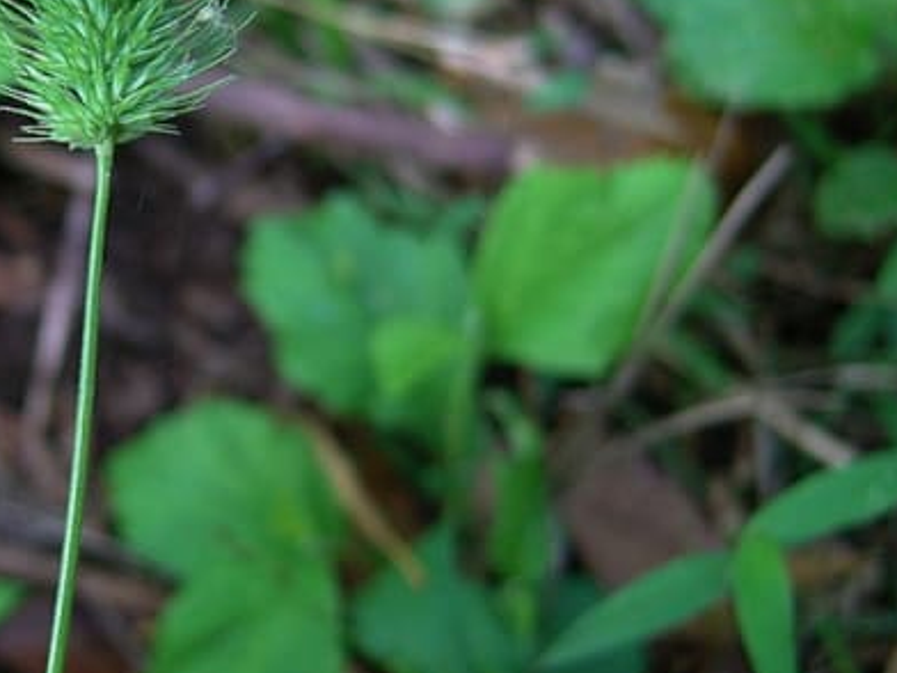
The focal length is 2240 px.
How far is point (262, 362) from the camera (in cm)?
47.0
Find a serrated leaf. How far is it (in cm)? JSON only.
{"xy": [781, 5], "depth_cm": 43.6}
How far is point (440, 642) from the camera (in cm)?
40.4
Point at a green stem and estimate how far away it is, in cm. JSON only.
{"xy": [67, 584], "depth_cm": 27.8}
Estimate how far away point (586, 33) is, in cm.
52.1
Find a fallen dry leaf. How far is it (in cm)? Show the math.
Pixel: (630, 518)
Edges: (564, 497), (719, 543)
Span in the image = sqrt((719 - 564)^2 + (543 - 497)^2) = 162 px
Real span: about 3.1 cm
Distance = focal length * real span / span in the image = 2240 * 3.1 / 162 = 42.9 cm
